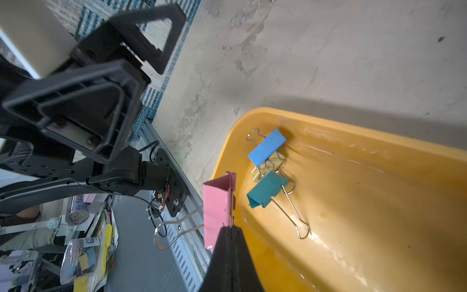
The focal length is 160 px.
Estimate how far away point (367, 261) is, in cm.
15.1
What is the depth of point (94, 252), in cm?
56.9
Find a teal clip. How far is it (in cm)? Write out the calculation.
Location: (268, 187)
Opposite edges: (250, 206), (279, 176)
Apparent size = √((279 - 250)² + (206 - 176)²) = 42 px
Real size ≈ 5.1 cm
Distance from the camera = focal length × real size / apparent size = 160 × 5.1 / 42 = 19.4 cm
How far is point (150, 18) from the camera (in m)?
0.17
